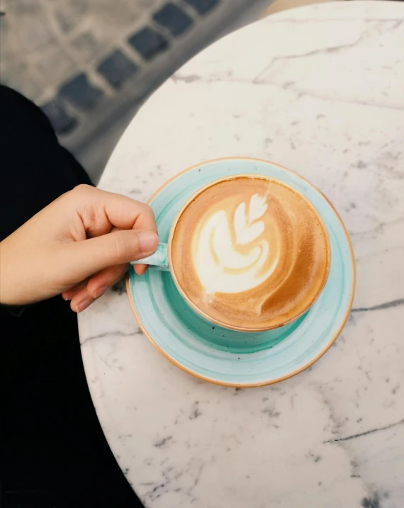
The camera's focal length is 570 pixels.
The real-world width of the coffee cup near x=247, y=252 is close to 10.0cm.
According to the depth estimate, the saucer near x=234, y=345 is 37.3cm from the camera.
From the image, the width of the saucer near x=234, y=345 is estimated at 14.8cm.
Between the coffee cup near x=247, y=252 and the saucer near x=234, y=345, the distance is 6.1cm.
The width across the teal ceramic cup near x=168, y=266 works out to 9.5cm.
